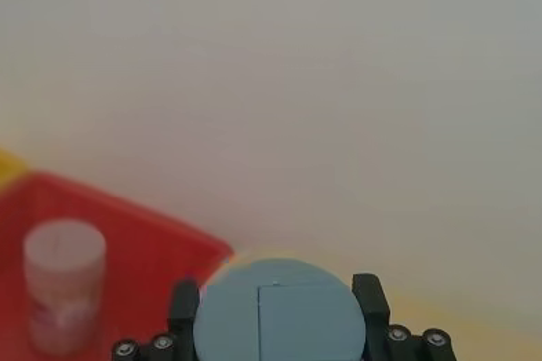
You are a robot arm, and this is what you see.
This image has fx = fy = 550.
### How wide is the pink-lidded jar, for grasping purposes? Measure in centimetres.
4.4 centimetres.

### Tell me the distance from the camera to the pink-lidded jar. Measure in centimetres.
34.1 centimetres.

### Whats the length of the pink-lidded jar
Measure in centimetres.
9.0 centimetres.

